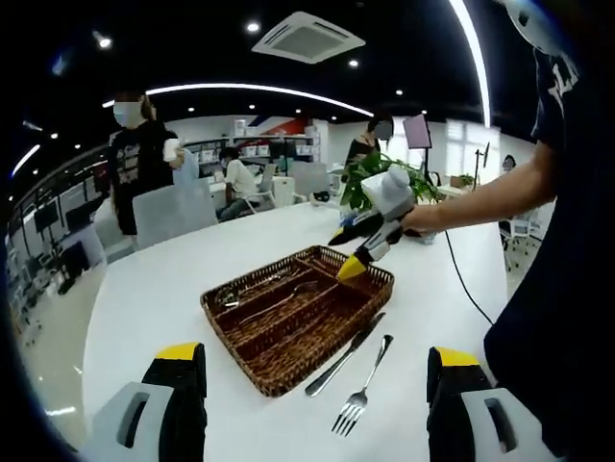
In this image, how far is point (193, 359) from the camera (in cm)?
7.4

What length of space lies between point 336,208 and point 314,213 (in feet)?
0.440

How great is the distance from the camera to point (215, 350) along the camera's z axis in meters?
0.293

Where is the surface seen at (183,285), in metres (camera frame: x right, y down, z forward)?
(-0.376, 0.102, 0.465)

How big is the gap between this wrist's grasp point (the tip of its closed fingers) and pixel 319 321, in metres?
0.256

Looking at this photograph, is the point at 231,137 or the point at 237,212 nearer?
the point at 237,212

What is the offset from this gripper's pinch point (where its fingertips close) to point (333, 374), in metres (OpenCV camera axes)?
(0.025, 0.140, 0.140)

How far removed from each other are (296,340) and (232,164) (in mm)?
2335

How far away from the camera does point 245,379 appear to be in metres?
0.249

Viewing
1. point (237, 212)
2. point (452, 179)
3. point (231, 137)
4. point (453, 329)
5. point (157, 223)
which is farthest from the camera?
point (231, 137)

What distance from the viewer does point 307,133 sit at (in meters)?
4.854

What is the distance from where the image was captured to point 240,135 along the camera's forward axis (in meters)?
3.863

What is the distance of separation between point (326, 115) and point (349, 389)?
20.438 ft

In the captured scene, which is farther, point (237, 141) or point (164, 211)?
point (237, 141)

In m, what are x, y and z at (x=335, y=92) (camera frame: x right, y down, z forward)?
(0.378, -3.467, 3.548)

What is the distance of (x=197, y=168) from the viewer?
1918mm

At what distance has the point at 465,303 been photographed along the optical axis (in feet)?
1.248

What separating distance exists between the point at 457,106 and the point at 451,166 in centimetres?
140.9

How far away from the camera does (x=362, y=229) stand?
14.88 inches

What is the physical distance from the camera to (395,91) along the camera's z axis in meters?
3.109

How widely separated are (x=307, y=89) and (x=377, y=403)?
4745 millimetres

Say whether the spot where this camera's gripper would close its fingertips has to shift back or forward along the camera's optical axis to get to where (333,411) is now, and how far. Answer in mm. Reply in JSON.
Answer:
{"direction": "forward", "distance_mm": 83}

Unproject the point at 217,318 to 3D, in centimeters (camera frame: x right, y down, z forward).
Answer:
(-17.7, 12.2, 31.0)

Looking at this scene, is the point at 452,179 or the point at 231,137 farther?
the point at 231,137

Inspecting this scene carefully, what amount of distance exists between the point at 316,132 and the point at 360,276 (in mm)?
5323

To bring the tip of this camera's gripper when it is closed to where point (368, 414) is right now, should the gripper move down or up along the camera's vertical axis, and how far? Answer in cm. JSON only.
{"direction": "down", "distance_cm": 17.1}

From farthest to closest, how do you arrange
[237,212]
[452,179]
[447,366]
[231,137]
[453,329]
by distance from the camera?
1. [231,137]
2. [452,179]
3. [237,212]
4. [453,329]
5. [447,366]
